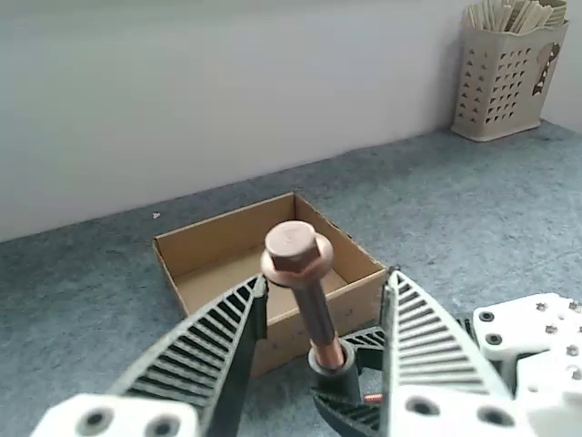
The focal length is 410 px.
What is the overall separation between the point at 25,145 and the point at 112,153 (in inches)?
3.27

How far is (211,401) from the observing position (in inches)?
3.14

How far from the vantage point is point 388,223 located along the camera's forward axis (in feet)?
1.552

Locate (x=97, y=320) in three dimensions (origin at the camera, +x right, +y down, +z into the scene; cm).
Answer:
(-17.2, 9.0, 36.6)

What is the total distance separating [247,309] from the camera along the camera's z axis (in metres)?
0.110

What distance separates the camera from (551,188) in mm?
527

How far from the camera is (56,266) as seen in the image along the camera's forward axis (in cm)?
42.7

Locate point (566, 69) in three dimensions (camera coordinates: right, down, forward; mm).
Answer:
(516, -279, 764)

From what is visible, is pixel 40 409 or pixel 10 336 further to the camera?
pixel 10 336

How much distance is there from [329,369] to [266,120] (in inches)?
17.00

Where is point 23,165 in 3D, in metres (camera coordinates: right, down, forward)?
(-0.284, -0.057, 0.435)

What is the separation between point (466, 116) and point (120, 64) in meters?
0.507

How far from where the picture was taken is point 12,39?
0.373 m

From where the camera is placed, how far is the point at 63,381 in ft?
1.036

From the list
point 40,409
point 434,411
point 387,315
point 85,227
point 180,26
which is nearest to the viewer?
point 434,411

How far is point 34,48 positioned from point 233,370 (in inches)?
16.50

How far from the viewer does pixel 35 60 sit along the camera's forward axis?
39.1 cm

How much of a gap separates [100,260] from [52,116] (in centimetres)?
15.6

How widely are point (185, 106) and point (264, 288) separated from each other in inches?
16.05

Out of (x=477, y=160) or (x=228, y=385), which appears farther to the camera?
(x=477, y=160)

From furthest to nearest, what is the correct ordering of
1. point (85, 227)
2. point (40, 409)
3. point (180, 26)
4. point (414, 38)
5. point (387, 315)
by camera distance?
point (414, 38) > point (85, 227) > point (180, 26) > point (40, 409) > point (387, 315)

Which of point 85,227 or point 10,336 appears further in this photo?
point 85,227

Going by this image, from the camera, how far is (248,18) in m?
0.461
